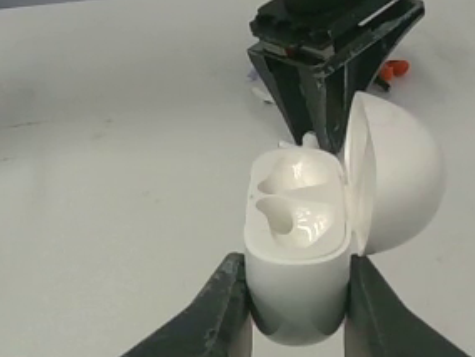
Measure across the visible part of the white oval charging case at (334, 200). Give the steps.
Real size ≈ 4.7 cm
Endpoints: (251, 297), (409, 115)
Size in the image = sqrt((409 - 251)^2 + (297 - 115)^2) = 241 px
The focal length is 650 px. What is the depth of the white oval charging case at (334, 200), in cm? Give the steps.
Distance = focal length * real size / size in the image = 650 * 4.7 / 241 = 12.7 cm
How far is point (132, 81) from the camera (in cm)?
54.6
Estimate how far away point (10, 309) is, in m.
0.364
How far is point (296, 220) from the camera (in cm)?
13.2
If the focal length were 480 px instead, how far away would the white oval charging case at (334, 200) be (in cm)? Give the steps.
Distance = focal length * real size / size in the image = 480 * 4.7 / 241 = 9.4 cm
